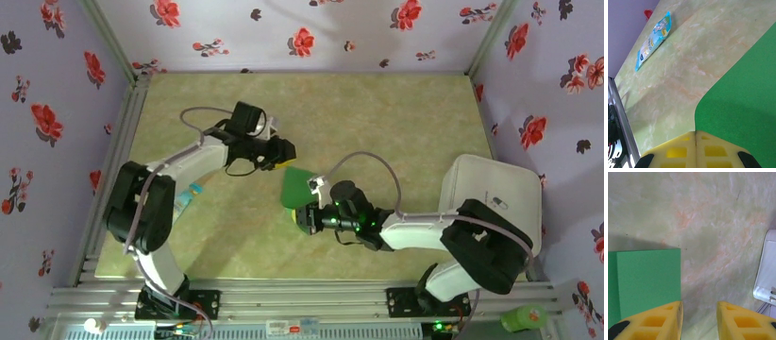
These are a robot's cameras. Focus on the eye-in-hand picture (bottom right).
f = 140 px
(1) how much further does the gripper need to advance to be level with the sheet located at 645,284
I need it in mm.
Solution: 52 mm
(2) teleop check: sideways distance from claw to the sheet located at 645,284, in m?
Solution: left: 0.062 m
